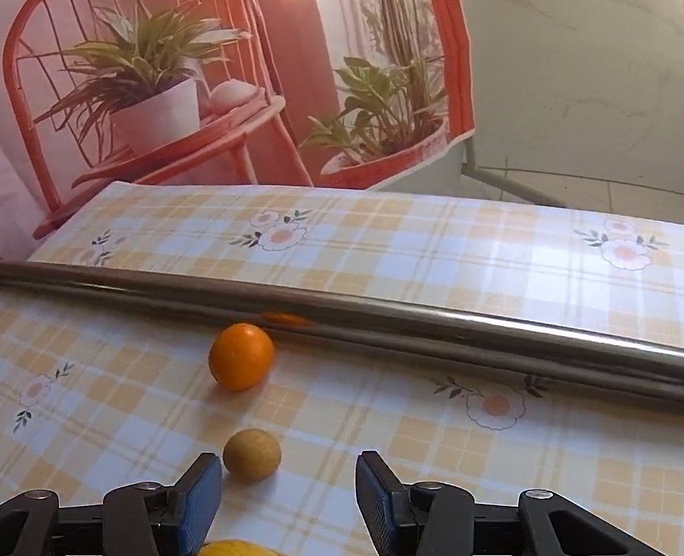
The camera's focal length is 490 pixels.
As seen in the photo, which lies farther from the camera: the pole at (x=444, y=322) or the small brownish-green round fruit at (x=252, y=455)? The pole
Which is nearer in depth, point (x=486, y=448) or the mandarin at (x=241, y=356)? Point (x=486, y=448)
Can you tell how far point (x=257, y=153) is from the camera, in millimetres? Approximately 823 mm
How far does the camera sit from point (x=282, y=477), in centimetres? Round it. Approximately 24 cm
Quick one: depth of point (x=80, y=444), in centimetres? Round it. Approximately 27 cm
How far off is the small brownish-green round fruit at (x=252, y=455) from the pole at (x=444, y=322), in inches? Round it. Approximately 5 in
